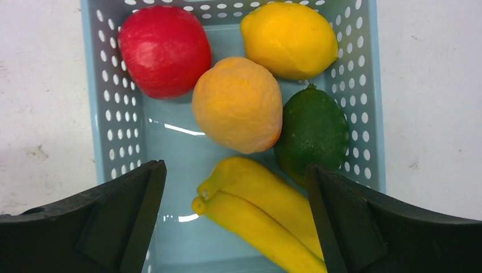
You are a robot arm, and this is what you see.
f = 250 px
Question: Which side of the yellow lemon located at (286,32) is the midpoint between the yellow lemon located at (286,32) and the red fruit located at (165,48), right or left?
Answer: left

Question: Which of the gripper's sides, left or right, faces away from the red fruit located at (165,48) from the wrist camera's view?
Answer: right

Question: If I widen the canvas only on the side where the yellow lemon located at (286,32) lies relative to the gripper, do I extend the left or right edge?
Answer: right

Question: To set a cup down as far from the light-blue perforated basket located at (146,130) as possible, which side of the image should it go on, left or right?
Answer: right

